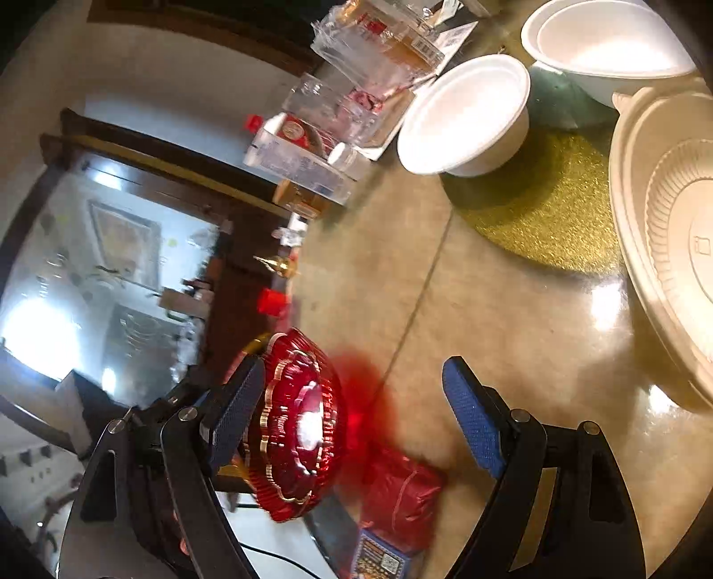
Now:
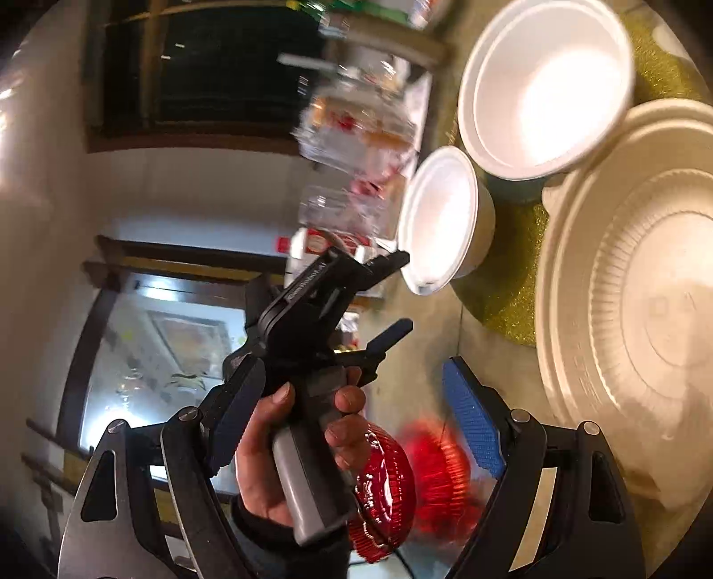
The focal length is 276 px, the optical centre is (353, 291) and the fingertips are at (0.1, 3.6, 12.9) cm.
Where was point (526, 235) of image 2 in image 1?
[554, 158]
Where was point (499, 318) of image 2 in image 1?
[505, 231]
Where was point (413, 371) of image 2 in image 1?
[363, 290]
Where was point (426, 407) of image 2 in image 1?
[373, 330]
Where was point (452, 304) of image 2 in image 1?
[437, 216]
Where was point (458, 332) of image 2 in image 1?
[437, 251]
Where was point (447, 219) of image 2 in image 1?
[466, 121]
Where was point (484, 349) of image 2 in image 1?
[470, 271]
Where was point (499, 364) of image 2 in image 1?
[488, 290]
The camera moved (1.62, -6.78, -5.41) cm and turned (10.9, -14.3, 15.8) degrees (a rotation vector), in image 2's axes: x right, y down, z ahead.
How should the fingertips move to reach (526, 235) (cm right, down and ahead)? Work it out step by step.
Match in image 1: (554, 158)
Lens distortion: too large to triangulate
Estimated depth ≈ 17.7 cm
Right of the camera ≈ 13.2 cm
Down from the camera ≈ -4.3 cm
Offset = (right, down, depth) − fingertips = (13.2, -4.3, 17.7) − (0.1, 3.6, 12.9) = (13.1, -7.9, 4.8) cm
Is that point where the fingertips would close? no
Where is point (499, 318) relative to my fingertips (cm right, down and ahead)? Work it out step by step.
Match in image 1: (505, 231)
Lens distortion: too large to triangulate
Estimated depth ≈ 20.0 cm
Right of the camera ≈ 11.8 cm
Down from the camera ≈ 2.2 cm
Offset = (right, down, depth) − fingertips = (11.8, 2.2, 20.0) − (0.1, 3.6, 12.9) = (11.7, -1.4, 7.1) cm
Is that point where the fingertips would close? no
